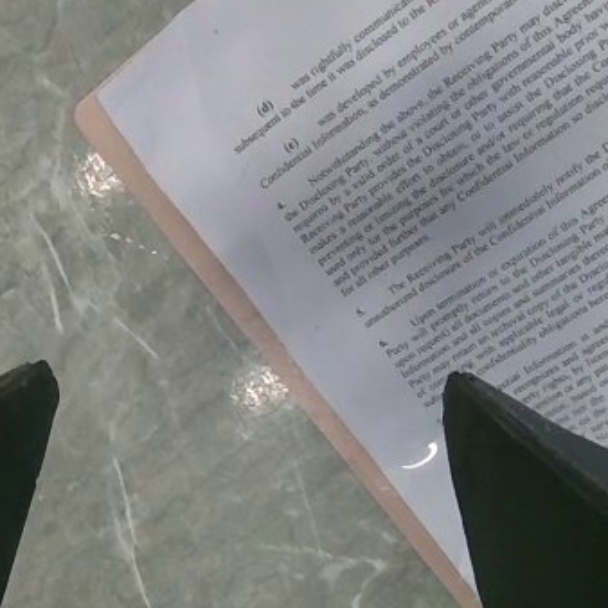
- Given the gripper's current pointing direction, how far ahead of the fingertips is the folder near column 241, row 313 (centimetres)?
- approximately 6.3cm
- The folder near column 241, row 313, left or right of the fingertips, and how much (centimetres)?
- 0.5cm left
